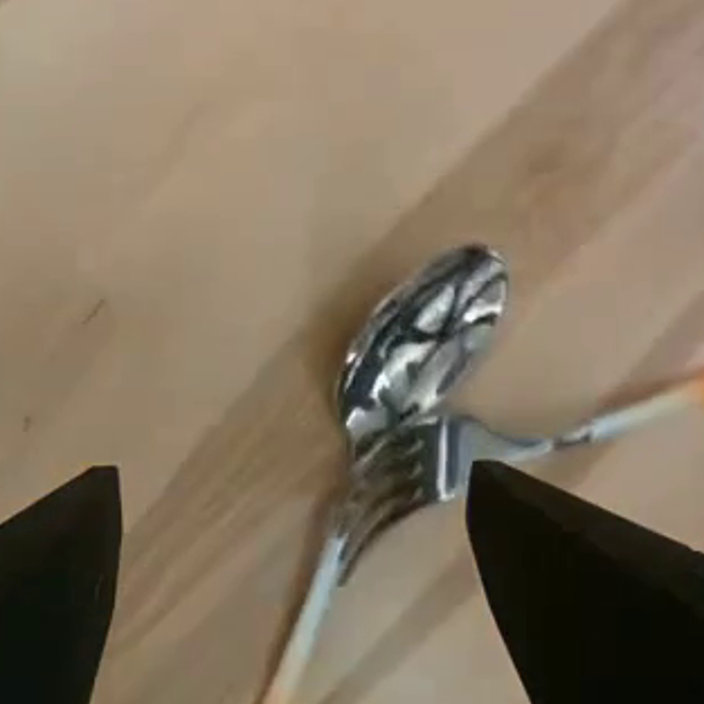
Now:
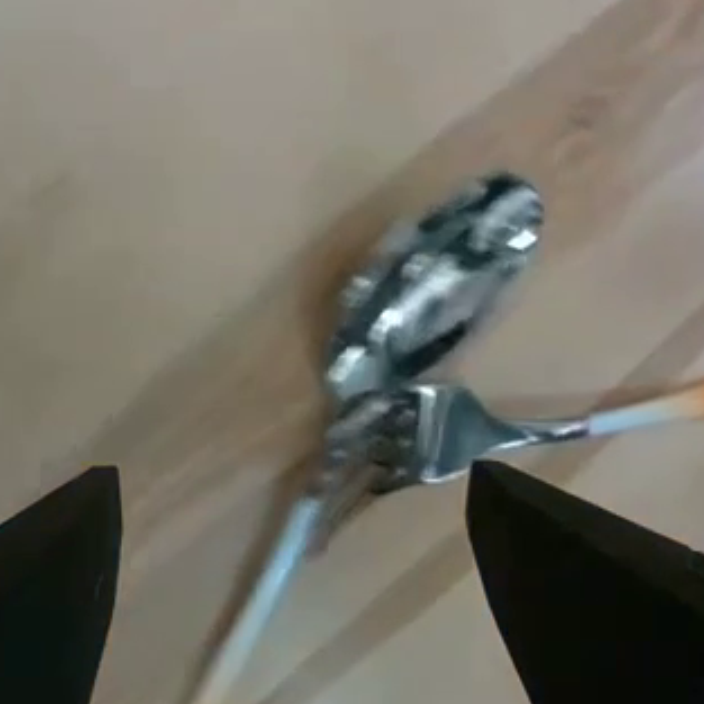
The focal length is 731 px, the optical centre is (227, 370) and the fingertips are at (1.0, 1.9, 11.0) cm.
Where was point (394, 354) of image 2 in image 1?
[392, 406]
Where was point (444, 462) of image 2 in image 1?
[453, 478]
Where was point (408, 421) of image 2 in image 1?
[418, 450]
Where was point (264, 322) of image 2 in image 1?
[280, 386]
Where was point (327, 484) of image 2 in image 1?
[355, 512]
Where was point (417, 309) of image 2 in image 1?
[406, 363]
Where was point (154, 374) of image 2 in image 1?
[195, 442]
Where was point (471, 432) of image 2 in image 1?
[477, 451]
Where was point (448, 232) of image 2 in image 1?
[407, 313]
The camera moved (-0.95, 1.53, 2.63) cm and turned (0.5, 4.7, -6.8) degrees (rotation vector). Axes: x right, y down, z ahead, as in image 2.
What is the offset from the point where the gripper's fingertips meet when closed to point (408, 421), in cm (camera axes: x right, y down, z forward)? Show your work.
In image 1: (418, 450)
Lens distortion: small
Corrected for the turn = (418, 450) rotated by (-0.5, -4.7, 6.8) degrees = (345, 473)
Disparity in x = 345 - 408 = -63 px
Pixels from centre = 345 - 227 = 118 px
Depth = (focal length × move right - pixels from centre × move ahead) / disparity = (731 × (-0.95) - 118 × 2.63) / (-63) = (-694.45 - 310.34) / (-63) = -1004.79 / (-63) = 15.9 cm
Right of the camera = (x - centre x) × depth / focal length = (408 - 227) × 15.9 / 731 = 3.9 cm
Down from the camera = (y - centre y) × depth / focal length = (421 - 370) × 15.9 / 731 = 1.1 cm
From the fingertips = (right, down, depth) - fingertips = (3.9, 1.1, 15.9) - (1.0, 1.9, 11.0) = (2.9, -0.8, 4.9) cm
Would closing now pinch that exact spot? no
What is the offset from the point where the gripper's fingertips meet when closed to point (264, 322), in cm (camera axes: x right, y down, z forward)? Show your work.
In image 1: (280, 386)
Lens distortion: small
Corrected for the turn = (280, 386) rotated by (-0.5, -4.7, 6.8) degrees = (217, 395)
Disparity in y = 395 - 322 = 73 px
Pixels from centre = 395 - 370 = 25 px
Depth = (focal length × move down - pixels from centre × move ahead) / disparity = (731 × 1.53 - 25 × 2.63) / 73 = (1118.43 - 65.75) / 73 = 1052.68 / 73 = 14.4 cm
Right of the camera = (x - centre x) × depth / focal length = (264 - 227) × 14.4 / 731 = 0.7 cm
Down from the camera = (y - centre y) × depth / focal length = (322 - 370) × 14.4 / 731 = -0.9 cm
From the fingertips = (right, down, depth) - fingertips = (0.7, -0.9, 14.4) - (1.0, 1.9, 11.0) = (-0.3, -2.8, 3.4) cm
Would closing now pinch that exact spot? no
